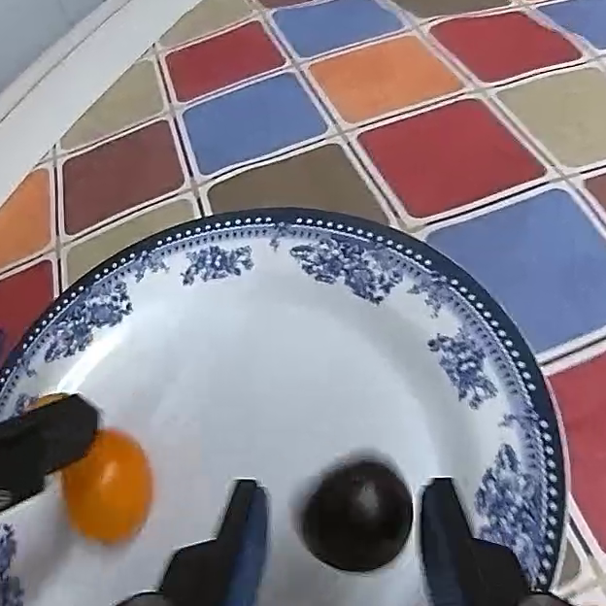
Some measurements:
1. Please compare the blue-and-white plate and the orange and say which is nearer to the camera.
The orange
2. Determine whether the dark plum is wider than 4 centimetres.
No
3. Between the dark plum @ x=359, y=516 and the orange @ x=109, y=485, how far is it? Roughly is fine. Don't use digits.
Eleven centimetres
